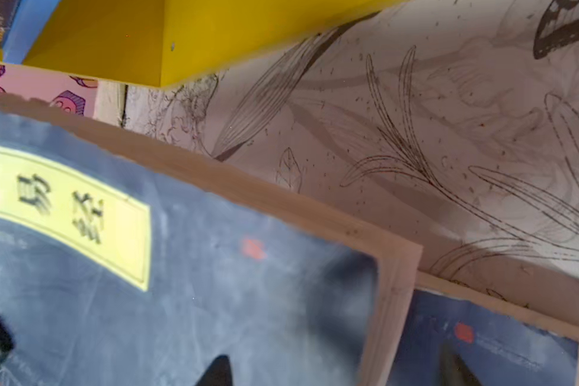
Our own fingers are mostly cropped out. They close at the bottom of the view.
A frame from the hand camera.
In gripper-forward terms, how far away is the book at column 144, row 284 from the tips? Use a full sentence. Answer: For the fingertips to be even with the book at column 144, row 284, the arm must advance 4.4 centimetres.
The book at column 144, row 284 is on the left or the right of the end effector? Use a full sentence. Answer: Relative to the end effector, the book at column 144, row 284 falls on the left.
